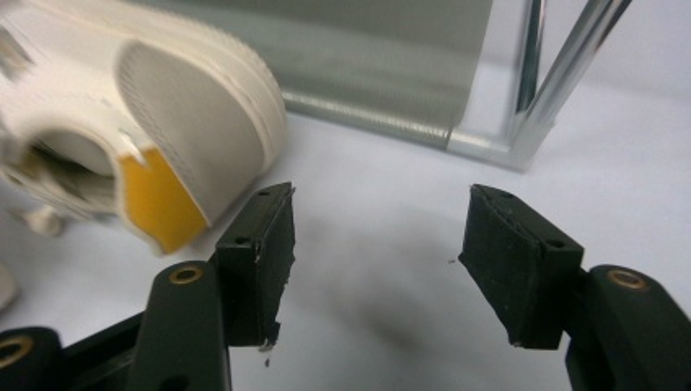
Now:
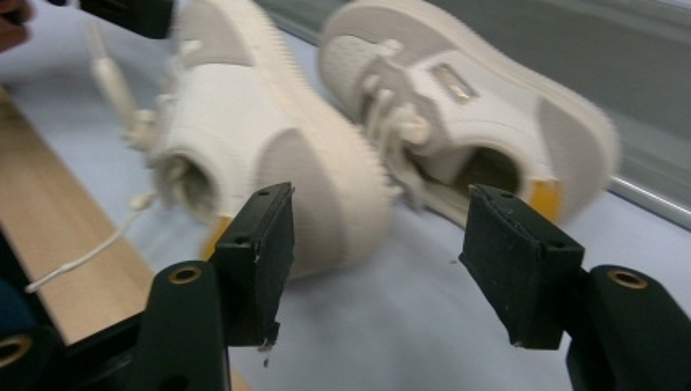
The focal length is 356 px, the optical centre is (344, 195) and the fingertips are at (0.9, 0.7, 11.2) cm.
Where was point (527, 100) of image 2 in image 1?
[108, 50]
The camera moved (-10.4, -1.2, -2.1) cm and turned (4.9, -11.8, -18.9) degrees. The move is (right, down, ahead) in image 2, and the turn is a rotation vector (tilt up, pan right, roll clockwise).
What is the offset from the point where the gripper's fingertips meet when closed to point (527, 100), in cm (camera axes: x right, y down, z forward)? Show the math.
In image 1: (108, 50)
Lens distortion: small
Corrected for the turn = (108, 50) rotated by (-4.9, 11.8, 18.9) degrees = (253, 47)
Shift in x = 253 − 527 = -274 px
Pixels from centre = 253 − 344 = -91 px
Depth = (focal length × move right − pixels from centre × move ahead) ÷ shift = (356 × (-10.4) − (-91) × (-2.1)) ÷ (-274) = (-3702.4 − 191.1) ÷ (-274) = -3893.5 ÷ (-274) = 14.2 cm
Right of the camera = (x − centre x) × depth ÷ focal length = (527 − 344) × 14.2 ÷ 356 = 7.3 cm
Down from the camera = (y − centre y) × depth ÷ focal length = (100 − 195) × 14.2 ÷ 356 = -3.8 cm
Offset = (right, down, depth) − fingertips = (7.3, -3.8, 14.2) − (0.9, 0.7, 11.2) = (6.4, -4.5, 3.0) cm
Would closing now pinch that exact spot? no
